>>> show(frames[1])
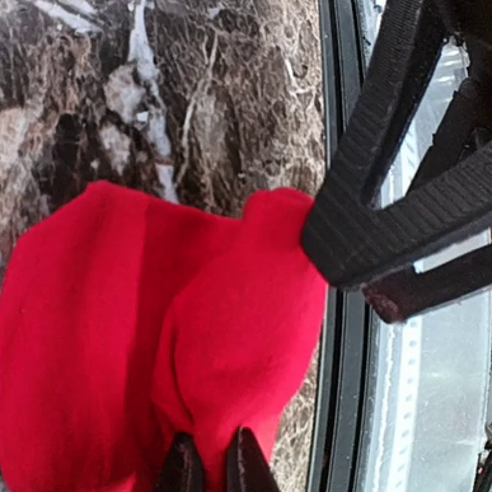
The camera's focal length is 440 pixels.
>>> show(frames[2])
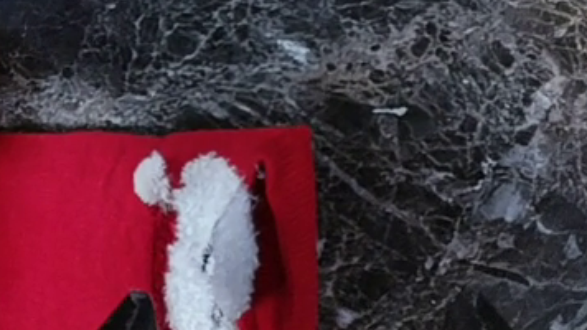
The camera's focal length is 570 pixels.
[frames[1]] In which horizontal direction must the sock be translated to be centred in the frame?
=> right
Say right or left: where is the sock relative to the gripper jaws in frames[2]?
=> left
